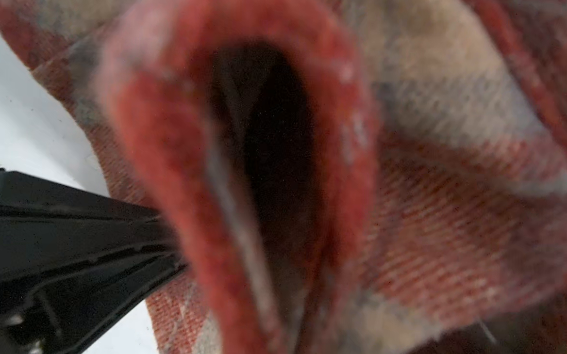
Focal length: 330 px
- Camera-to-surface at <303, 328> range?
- 7.4 centimeters
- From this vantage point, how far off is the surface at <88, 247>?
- 11.7 centimeters
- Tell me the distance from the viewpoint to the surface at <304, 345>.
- 7.3 centimeters
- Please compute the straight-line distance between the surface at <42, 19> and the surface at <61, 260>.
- 8.6 centimeters
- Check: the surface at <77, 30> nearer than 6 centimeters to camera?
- nope
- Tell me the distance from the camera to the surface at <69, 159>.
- 19.3 centimeters
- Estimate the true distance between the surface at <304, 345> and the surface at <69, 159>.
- 18.2 centimeters
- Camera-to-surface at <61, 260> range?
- 11.0 centimeters
